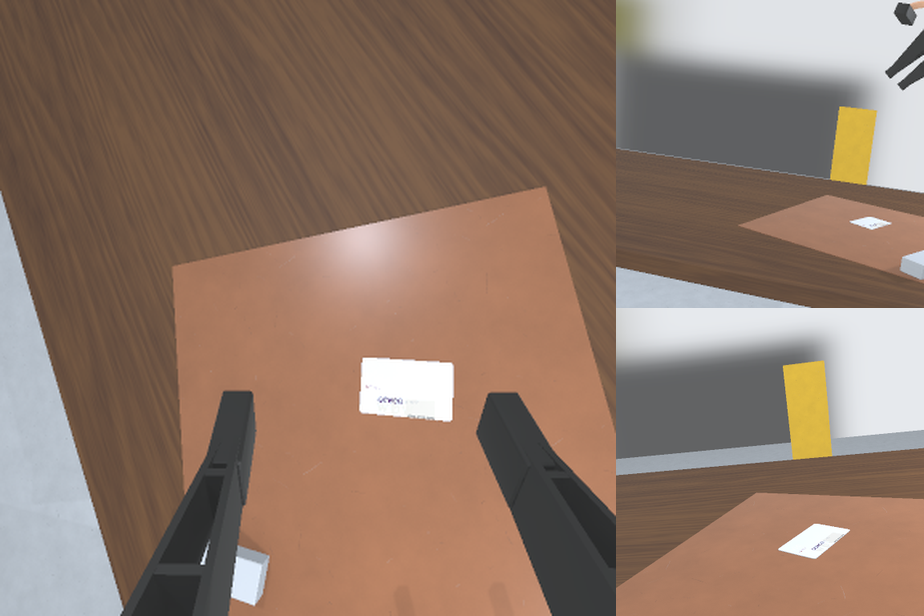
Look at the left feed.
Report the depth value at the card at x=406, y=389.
about 39.8 centimetres

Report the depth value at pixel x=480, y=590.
about 35.3 centimetres

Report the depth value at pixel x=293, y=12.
about 51.8 centimetres

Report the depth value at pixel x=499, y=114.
about 43.1 centimetres

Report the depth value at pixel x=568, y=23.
about 43.3 centimetres

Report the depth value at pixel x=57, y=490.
about 123.9 centimetres

